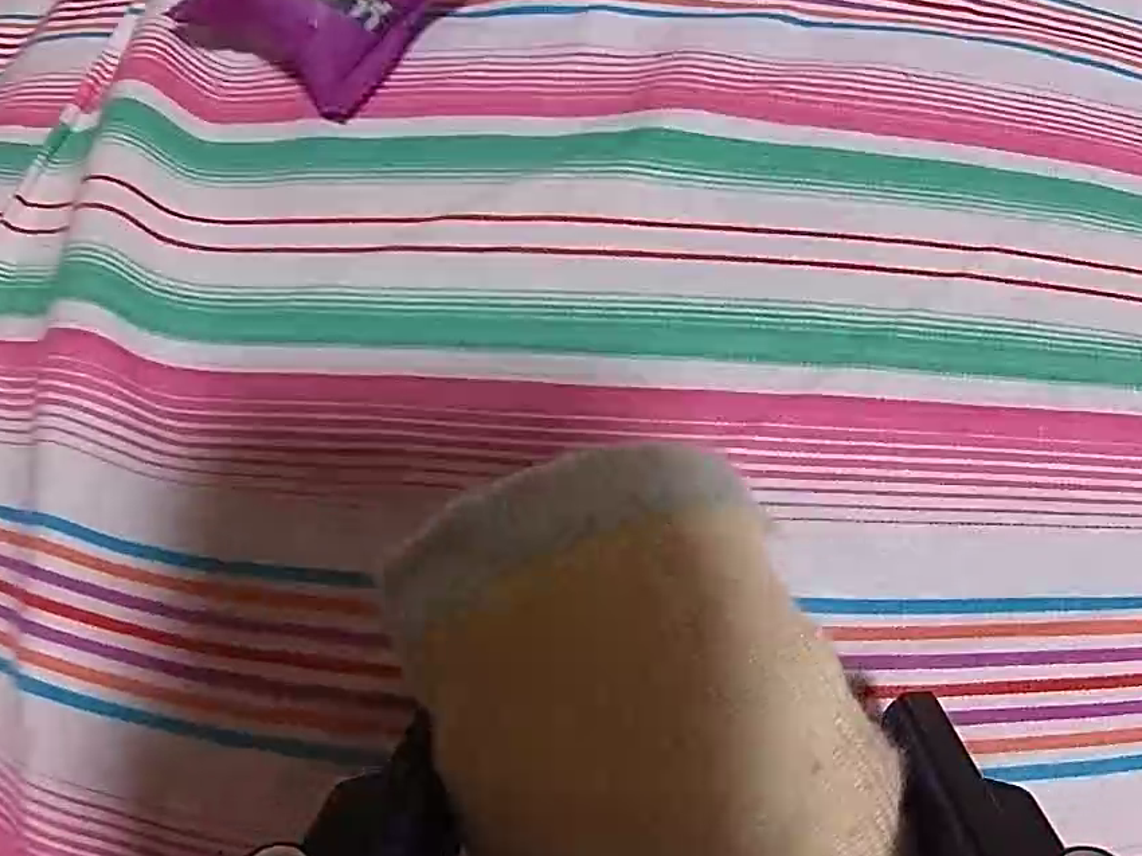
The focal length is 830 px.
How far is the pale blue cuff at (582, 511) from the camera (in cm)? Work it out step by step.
Real size ≈ 5.0 cm
Edge pixels: (382, 596), (715, 455)
Size in pixels = √((715 - 382)² + (596 - 455)²) = 362 px
Depth = focal length · real size / size in pixels = 830 · 5.0 / 362 = 11.5 cm
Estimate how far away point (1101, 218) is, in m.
0.172
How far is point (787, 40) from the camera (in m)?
0.185
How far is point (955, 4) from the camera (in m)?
0.194
